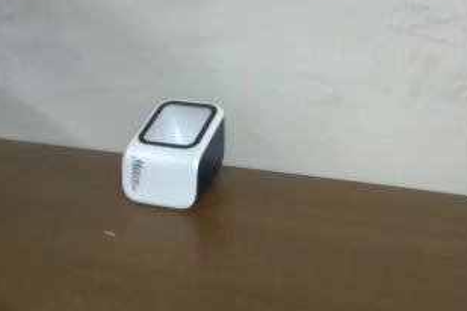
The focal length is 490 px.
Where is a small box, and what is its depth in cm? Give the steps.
Pixel: (174, 153)
Opposite edges: (128, 145), (220, 160)
Size in the image = sqrt((220 - 128)^2 + (160 - 145)^2) = 93 px
True size: about 10.8 cm
Depth = focal length * true size / size in the image = 490 * 10.8 / 93 = 56.9 cm
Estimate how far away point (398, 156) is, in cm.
59.2
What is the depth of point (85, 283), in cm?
42.1
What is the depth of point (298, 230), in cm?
51.3
